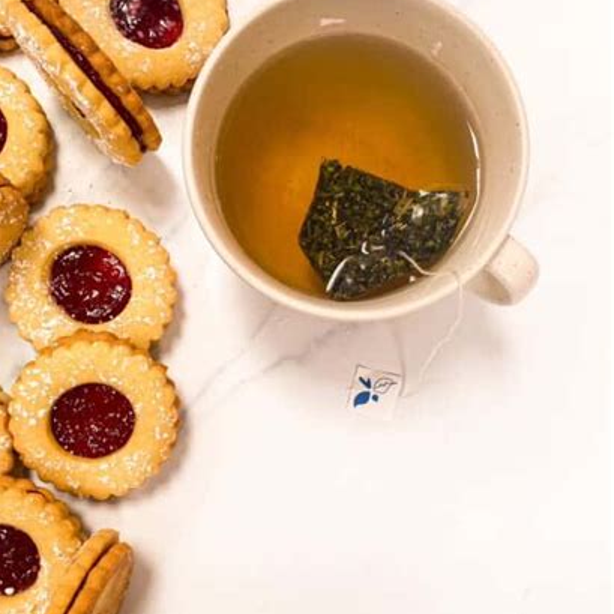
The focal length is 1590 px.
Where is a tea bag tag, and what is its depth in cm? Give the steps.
Location: (374, 392)
Endpoints: (347, 407), (403, 377)
Size in the image = sqrt((403 - 347)^2 + (407 - 377)^2) = 64 px
Physical size ≈ 2.3 cm
Depth = focal length * physical size / size in the image = 1590 * 2.3 / 64 = 57.1 cm
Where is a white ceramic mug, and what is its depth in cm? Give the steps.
Location: (469, 75)
Endpoints: (234, 30), (535, 261)
Size in the image = sqrt((535 - 234)^2 + (261 - 30)^2) = 379 px
Physical size ≈ 11.4 cm
Depth = focal length * physical size / size in the image = 1590 * 11.4 / 379 = 47.8 cm
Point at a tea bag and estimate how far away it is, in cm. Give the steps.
Location: (374, 230)
Endpoints: (299, 239), (460, 221)
Size in the image = sqrt((460 - 299)^2 + (239 - 221)^2) = 162 px
Physical size ≈ 5.1 cm
Depth = focal length * physical size / size in the image = 1590 * 5.1 / 162 = 50.1 cm
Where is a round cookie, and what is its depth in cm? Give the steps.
Location: (90, 278)
Endpoints: (9, 275), (174, 281)
Size in the image = sqrt((174 - 9)^2 + (281 - 275)^2) = 165 px
Physical size ≈ 5.7 cm
Depth = focal length * physical size / size in the image = 1590 * 5.7 / 165 = 54.9 cm
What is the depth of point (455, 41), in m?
0.48
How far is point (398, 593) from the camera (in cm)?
56.8
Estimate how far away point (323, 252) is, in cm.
51.0
